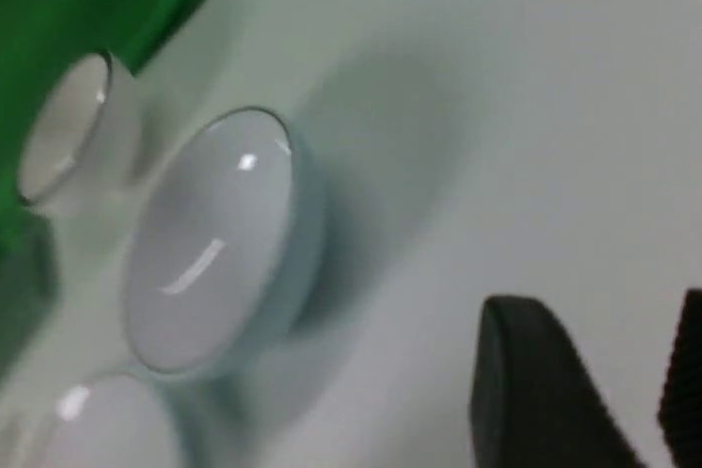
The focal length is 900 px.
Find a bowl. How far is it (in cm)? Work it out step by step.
Location: (71, 180)
Endpoints: (64, 213), (104, 52)
Span in the image = √((104 - 64)² + (213 - 52)²) = 166 px
True span ≈ 11.0 cm
Depth = focal length · true span / span in the image = 900 · 11.0 / 166 = 59.6 cm
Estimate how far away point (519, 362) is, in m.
0.094
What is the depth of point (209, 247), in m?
0.472
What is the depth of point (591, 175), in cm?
30.7
